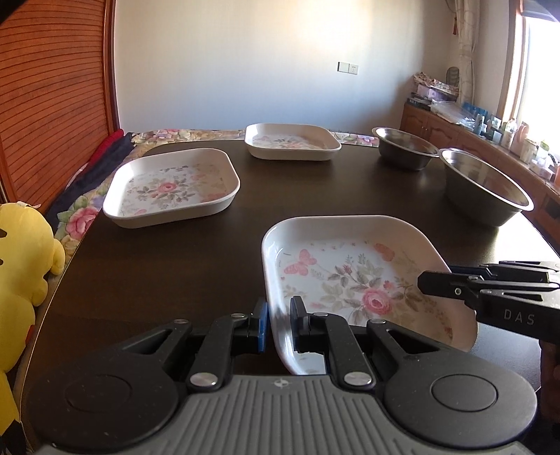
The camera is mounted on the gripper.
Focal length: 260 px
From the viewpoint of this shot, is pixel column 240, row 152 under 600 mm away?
Yes.
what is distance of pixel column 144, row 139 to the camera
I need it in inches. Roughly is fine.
Pixel column 144, row 139 sits about 43 in away.
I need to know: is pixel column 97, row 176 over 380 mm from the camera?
Yes.
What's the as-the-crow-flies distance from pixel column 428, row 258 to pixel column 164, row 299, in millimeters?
It's about 211 mm.
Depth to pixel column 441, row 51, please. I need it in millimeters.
Estimated at 1531 mm.
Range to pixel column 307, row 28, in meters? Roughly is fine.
I'd say 1.46 m.
